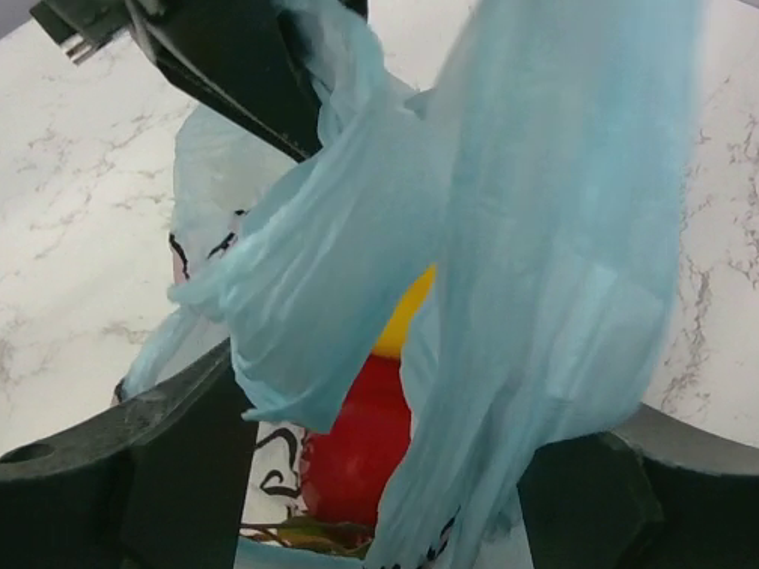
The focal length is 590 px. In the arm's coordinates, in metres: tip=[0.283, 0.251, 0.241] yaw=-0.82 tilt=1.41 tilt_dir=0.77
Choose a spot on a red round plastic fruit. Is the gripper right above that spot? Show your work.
Red round plastic fruit: at (348, 465)
Going straight down, the gripper lands at: (425, 497)
Gap right in the picture ≈ -0.035 m
Gap up in the picture ≈ 0.005 m
Picture right, in the arm's axes = (cos(yaw), sin(yaw)) = (cos(-0.82), sin(-0.82)) = (0.682, -0.731)
Picture up, in the arm's axes = (-sin(yaw), cos(yaw)) = (0.731, 0.682)
Move = gap right · picture right + gap up · picture up = -0.035 · (0.682, -0.731) + 0.005 · (0.731, 0.682) = (-0.020, 0.029) m
New position = tip + move = (0.283, 0.251) + (-0.020, 0.029) = (0.263, 0.280) m
Length of the move = √((-0.020)² + 0.029²) = 0.035 m
Lined up (within 0.02 m)? 0.035 ≥ 0.02, so no
